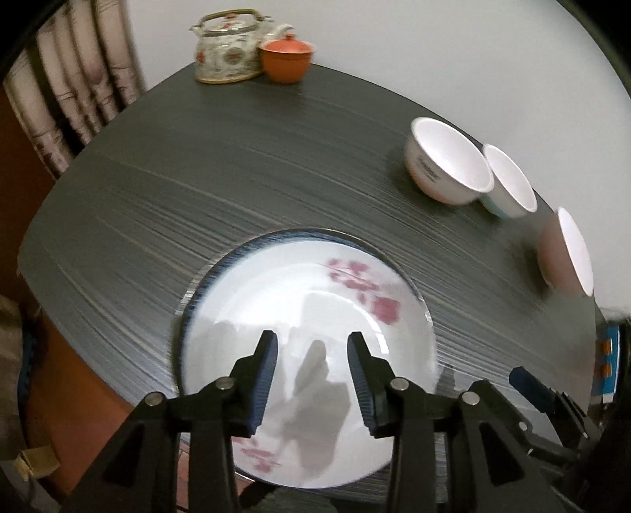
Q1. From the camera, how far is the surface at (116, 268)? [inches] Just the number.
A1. 5.8

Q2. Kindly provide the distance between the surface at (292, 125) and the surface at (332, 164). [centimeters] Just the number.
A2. 7.3

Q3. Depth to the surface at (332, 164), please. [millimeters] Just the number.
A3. 221

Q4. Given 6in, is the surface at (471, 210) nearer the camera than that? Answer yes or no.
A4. no

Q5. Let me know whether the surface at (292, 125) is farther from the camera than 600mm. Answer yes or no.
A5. no

